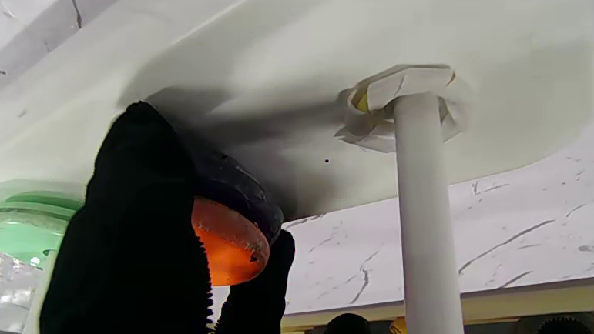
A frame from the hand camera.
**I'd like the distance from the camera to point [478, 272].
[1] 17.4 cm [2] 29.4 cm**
2

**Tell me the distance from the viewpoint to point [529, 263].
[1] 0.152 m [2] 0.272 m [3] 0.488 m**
2

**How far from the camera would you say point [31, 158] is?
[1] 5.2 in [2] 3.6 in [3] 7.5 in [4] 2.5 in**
1

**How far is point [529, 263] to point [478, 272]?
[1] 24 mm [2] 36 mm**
2

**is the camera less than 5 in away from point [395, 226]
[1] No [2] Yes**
1

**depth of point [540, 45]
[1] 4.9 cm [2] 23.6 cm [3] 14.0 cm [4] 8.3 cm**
4

